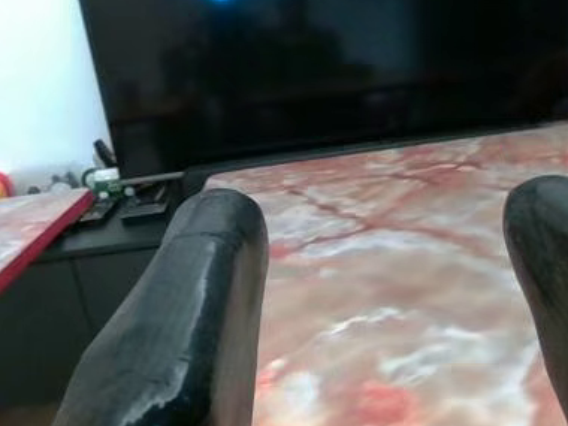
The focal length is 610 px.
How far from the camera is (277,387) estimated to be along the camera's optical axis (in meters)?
0.390

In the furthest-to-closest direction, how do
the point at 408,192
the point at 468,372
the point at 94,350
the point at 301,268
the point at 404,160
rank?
the point at 404,160
the point at 408,192
the point at 301,268
the point at 468,372
the point at 94,350

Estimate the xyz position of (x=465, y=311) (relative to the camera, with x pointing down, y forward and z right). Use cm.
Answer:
(7.3, 44.4, 13.6)

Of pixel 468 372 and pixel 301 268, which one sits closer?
pixel 468 372

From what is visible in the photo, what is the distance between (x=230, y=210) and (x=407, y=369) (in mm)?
330

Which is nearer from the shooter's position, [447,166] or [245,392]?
[245,392]

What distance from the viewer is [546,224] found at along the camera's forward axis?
0.086 metres

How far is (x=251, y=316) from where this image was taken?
0.272 feet

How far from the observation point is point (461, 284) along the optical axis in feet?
1.595

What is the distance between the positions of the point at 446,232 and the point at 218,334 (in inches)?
21.93

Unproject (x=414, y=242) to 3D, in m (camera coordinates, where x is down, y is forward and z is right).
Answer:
(0.028, 0.581, 0.127)

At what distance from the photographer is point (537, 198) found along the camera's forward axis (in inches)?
3.62

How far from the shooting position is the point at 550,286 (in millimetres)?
85

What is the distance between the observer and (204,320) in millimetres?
63

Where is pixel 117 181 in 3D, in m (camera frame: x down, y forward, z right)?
(-0.078, 1.478, -0.405)

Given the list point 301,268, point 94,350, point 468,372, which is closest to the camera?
point 94,350

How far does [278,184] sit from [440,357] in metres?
0.483

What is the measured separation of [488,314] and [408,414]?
12.6cm

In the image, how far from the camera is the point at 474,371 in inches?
14.70

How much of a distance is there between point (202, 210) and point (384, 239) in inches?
20.72

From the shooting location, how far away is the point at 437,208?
2.168ft

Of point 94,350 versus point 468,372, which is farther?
point 468,372

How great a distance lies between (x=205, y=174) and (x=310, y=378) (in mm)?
933
